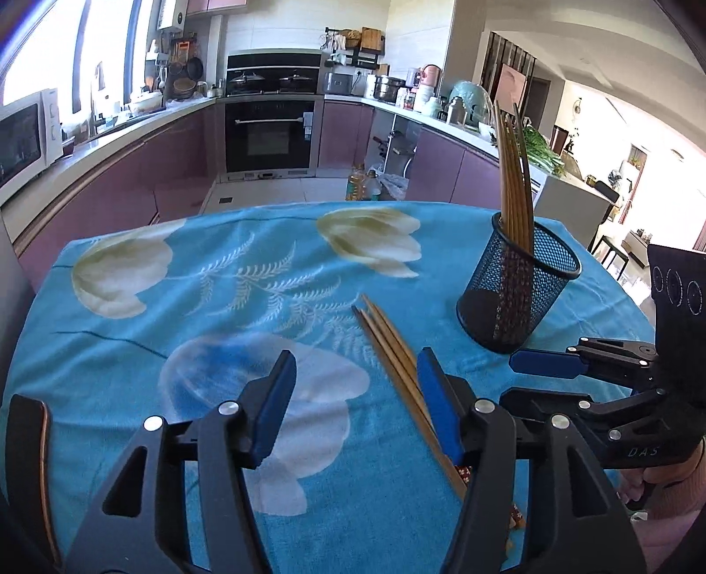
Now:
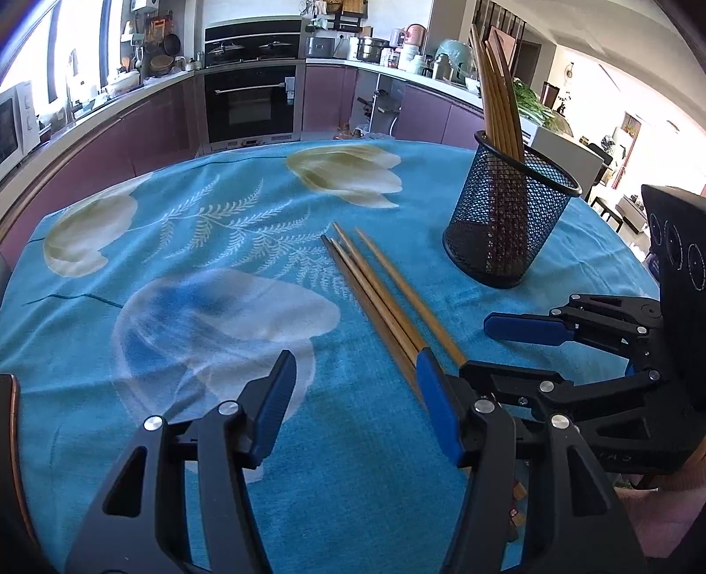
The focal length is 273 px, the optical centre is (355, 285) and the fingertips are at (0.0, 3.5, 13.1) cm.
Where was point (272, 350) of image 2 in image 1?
[313, 409]
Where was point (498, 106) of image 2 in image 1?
[514, 191]
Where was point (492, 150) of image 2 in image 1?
[505, 239]
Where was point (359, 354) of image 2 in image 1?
[385, 413]
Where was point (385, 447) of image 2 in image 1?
[404, 487]
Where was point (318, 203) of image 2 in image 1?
[347, 272]
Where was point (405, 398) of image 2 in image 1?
[421, 449]
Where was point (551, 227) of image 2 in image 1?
[551, 304]
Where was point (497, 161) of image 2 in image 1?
[508, 249]
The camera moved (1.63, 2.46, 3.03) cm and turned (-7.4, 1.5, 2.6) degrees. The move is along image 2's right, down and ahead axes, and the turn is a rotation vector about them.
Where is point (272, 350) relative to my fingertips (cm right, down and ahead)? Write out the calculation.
In image 1: (313, 409)
Lens distortion: small
With the camera's turn undone = (313, 409) rotated by (7.4, -1.5, -2.6) degrees = (313, 371)
Disparity in x = 313 - 272 = 41 px
Pixels from centre = 313 - 355 = -42 px
Depth = (focal length * move right - pixels from centre * move ahead) / disparity = (273 * 1.63 - (-42) * 3.03) / 41 = (444.99 - (-127.26)) / 41 = 572.25 / 41 = 14.0 cm
Right of the camera: about -4.5 cm
Down from the camera: about 3.5 cm
Offset = (right, down, depth) - fingertips = (-4.5, 3.5, 14.0) - (0.0, 3.5, 13.1) = (-4.5, 0.0, 0.9) cm
Between the fingers? maybe
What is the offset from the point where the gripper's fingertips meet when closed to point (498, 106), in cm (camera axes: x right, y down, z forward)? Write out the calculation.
In image 1: (514, 191)
Lens distortion: too large to triangulate
Depth by eye: about 15.8 cm
Right of the camera: about 11.2 cm
Down from the camera: about -14.1 cm
Offset = (right, down, depth) - fingertips = (11.2, -14.1, 15.8) - (0.0, 3.5, 13.1) = (11.2, -17.6, 2.7) cm
Between the fingers? no
